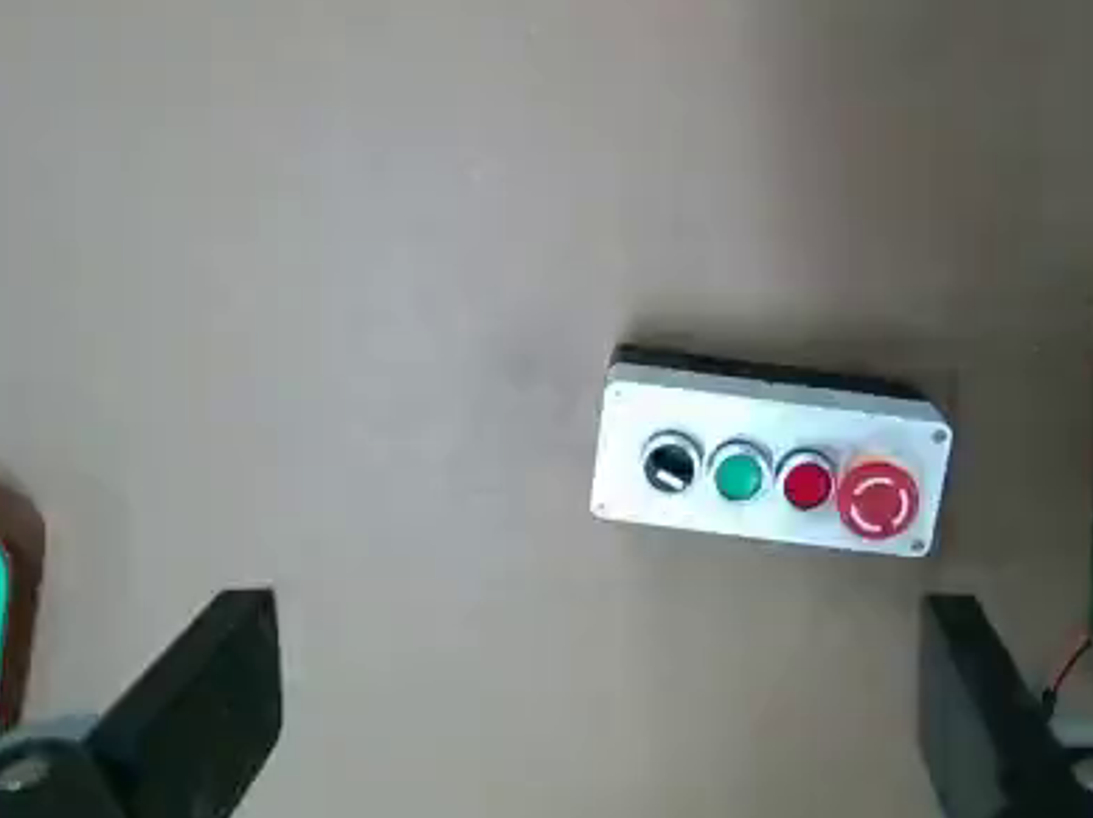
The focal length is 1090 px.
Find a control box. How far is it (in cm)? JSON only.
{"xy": [712, 445], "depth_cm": 52.8}
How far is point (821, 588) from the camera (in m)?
0.616
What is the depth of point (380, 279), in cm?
58.1
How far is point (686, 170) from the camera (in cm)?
57.1
